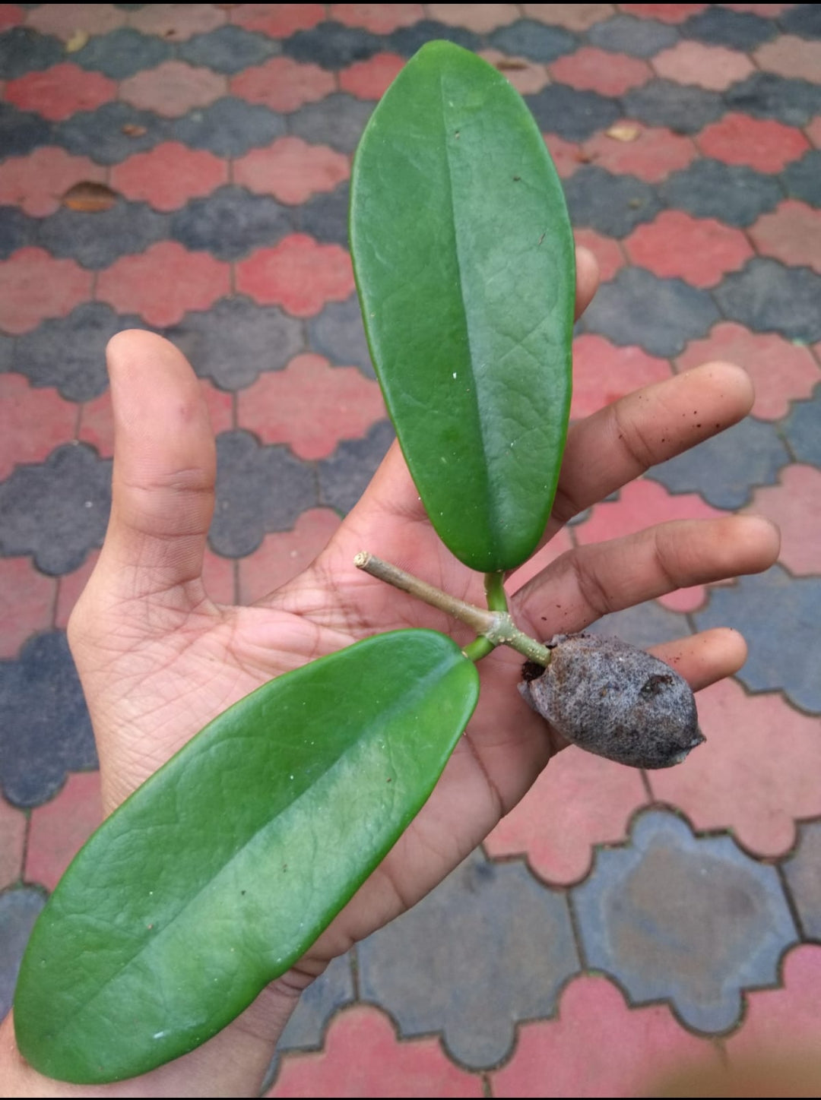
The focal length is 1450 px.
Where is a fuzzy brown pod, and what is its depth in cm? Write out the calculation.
Location: (613, 700)
Edge pixels: (527, 662), (701, 741)
Size in pixels = √((701 - 527)² + (741 - 662)²) = 191 px
Physical size ≈ 4.1 cm
Distance = focal length · physical size / size in pixels = 1450 · 4.1 / 191 = 31.1 cm
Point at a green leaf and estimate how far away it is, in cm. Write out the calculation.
Location: (469, 297)
Edge pixels: (438, 42), (496, 565)
Size in pixels = √((496 - 438)² + (565 - 42)²) = 526 px
Physical size ≈ 10.9 cm
Distance = focal length · physical size / size in pixels = 1450 · 10.9 / 526 = 30.0 cm
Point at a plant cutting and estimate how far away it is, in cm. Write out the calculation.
Location: (384, 690)
Edge pixels: (130, 1075), (538, 135)
Size in pixels = √((538 - 130)² + (1075 - 135)²) = 1025 px
Physical size ≈ 20.7 cm
Distance = focal length · physical size / size in pixels = 1450 · 20.7 / 1025 = 29.3 cm
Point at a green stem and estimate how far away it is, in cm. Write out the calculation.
Location: (461, 611)
Edge pixels: (356, 557), (549, 660)
Size in pixels = √((549 - 356)² + (660 - 557)²) = 219 px
Physical size ≈ 4.8 cm
Distance = focal length · physical size / size in pixels = 1450 · 4.8 / 219 = 31.8 cm
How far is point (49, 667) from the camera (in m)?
0.460
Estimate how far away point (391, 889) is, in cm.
33.3
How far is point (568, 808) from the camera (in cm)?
43.6
